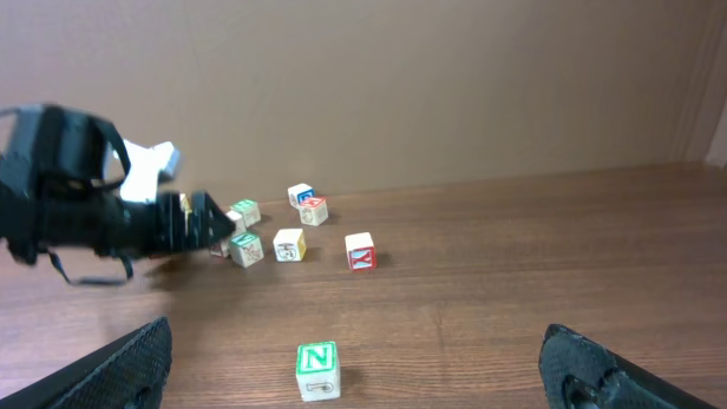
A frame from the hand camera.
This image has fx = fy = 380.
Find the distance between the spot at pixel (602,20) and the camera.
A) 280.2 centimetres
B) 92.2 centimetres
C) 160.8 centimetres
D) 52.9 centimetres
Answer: D)
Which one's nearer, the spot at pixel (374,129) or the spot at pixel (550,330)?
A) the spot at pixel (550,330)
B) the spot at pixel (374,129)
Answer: A)
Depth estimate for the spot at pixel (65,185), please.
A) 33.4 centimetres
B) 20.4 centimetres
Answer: A)
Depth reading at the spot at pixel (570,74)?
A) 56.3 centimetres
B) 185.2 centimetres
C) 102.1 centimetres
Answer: A)
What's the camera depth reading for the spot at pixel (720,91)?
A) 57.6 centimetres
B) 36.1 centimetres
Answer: A)
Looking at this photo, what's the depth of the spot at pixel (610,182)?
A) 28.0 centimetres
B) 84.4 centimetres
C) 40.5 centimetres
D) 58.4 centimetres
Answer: D)
